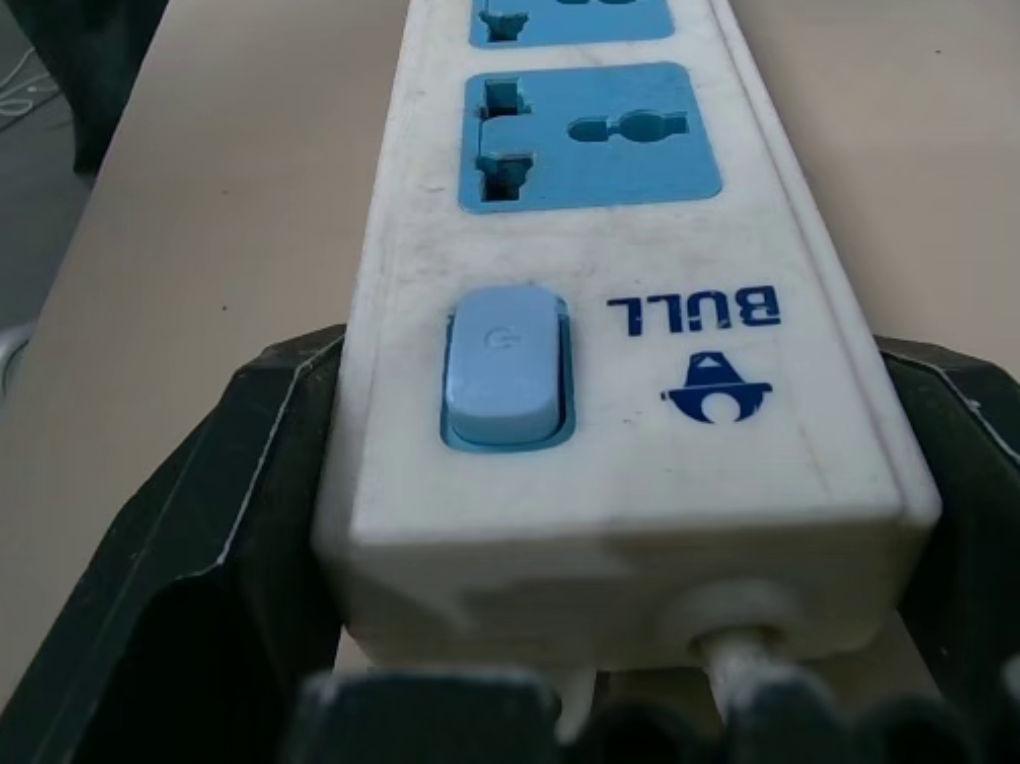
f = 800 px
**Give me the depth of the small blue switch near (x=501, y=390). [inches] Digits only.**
2.7

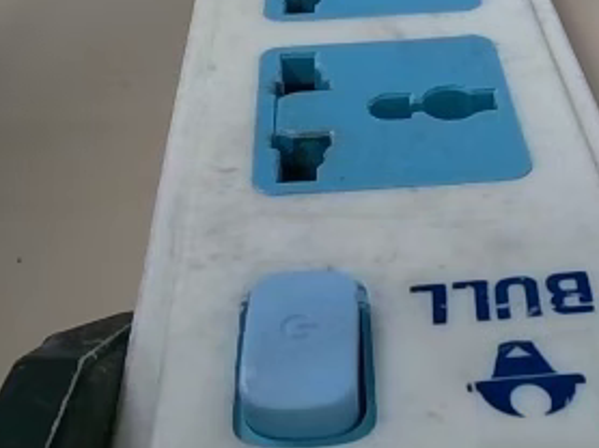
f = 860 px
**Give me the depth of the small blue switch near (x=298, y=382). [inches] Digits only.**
2.7

